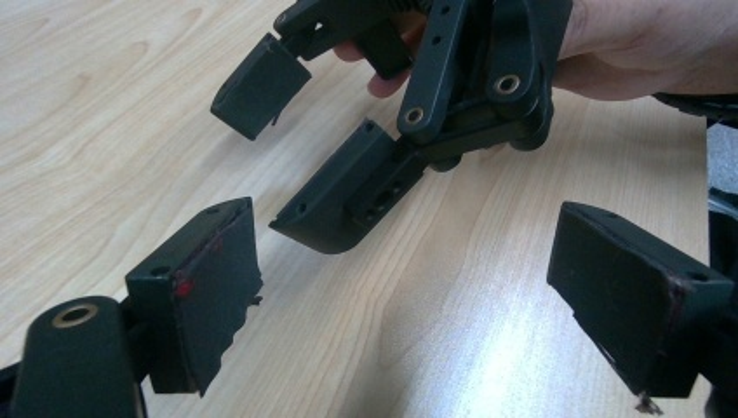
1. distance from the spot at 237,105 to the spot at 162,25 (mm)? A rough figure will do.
roughly 149 millimeters
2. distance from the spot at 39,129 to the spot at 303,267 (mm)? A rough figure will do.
roughly 157 millimeters
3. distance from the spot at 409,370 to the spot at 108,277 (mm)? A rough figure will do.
roughly 129 millimeters
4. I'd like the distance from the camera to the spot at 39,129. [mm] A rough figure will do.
roughly 192 millimeters
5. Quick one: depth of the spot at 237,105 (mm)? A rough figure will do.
roughly 158 millimeters
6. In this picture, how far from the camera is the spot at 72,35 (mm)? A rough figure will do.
roughly 236 millimeters
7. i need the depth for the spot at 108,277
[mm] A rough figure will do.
roughly 155 millimeters
